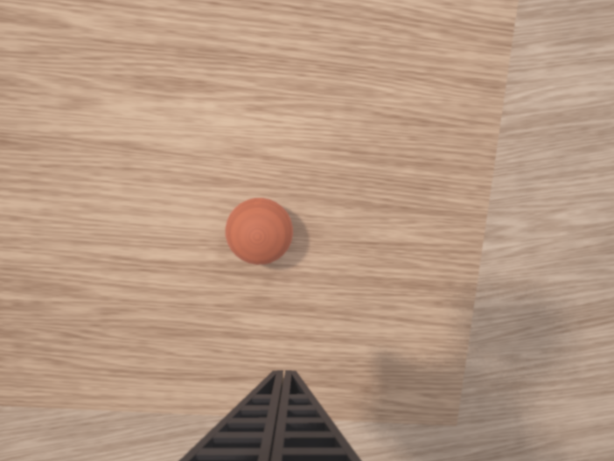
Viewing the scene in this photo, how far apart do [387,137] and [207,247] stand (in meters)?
0.144

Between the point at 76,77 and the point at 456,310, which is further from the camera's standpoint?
the point at 456,310

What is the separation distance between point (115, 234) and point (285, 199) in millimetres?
117

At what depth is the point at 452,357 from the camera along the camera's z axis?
1.004 ft

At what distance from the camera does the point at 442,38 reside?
10.72 inches

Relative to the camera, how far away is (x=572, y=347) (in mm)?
310

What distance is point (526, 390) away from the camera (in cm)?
31.3

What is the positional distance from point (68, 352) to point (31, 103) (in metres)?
0.169

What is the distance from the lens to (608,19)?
0.276 metres

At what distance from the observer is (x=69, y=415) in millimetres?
297

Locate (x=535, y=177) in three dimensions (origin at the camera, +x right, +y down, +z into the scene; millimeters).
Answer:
(160, -37, 290)

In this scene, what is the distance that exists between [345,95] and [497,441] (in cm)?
28.3

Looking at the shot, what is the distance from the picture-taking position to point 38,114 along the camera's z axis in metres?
0.266

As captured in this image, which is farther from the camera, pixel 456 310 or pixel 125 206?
pixel 456 310

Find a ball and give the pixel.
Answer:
[259,231]

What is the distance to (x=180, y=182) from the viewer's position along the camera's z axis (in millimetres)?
277

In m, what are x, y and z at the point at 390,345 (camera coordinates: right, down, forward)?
(0.061, 0.084, 0.302)
